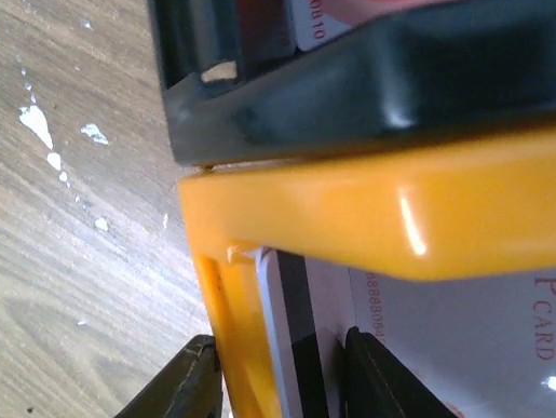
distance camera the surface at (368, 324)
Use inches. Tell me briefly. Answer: The surface at (368, 324) lies at roughly 4.1 in from the camera.
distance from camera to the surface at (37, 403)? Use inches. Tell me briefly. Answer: Along the camera's viewing axis, the surface at (37, 403) is 5.7 in out.
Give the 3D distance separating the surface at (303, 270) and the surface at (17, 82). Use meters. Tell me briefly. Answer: The distance from the surface at (303, 270) to the surface at (17, 82) is 0.106 m.
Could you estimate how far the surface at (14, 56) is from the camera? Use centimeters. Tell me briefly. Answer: The surface at (14, 56) appears at a camera distance of 12.3 cm.
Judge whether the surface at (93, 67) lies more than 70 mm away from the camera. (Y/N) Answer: Y.
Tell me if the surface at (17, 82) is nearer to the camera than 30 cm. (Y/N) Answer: Y.
